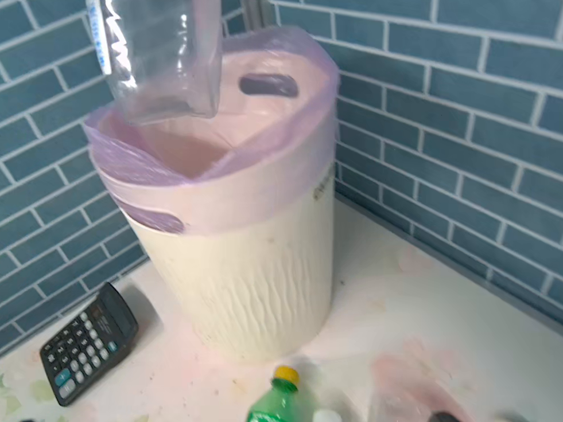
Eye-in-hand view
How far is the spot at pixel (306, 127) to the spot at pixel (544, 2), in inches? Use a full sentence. A straight line from the spot at pixel (306, 127) to the spot at pixel (544, 2) would be 9.4 in long.
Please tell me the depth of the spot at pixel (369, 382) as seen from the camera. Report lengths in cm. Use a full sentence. The z-distance from the camera to the spot at pixel (369, 382) is 49.0 cm.
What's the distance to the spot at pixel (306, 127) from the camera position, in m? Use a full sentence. The range from the camera to the spot at pixel (306, 127) is 0.339 m.
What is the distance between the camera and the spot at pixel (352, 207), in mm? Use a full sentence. Along the camera's viewing axis, the spot at pixel (352, 207) is 732 mm out.
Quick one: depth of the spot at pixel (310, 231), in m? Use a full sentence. The spot at pixel (310, 231) lies at roughly 0.413 m from the camera.
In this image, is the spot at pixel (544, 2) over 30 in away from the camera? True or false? false
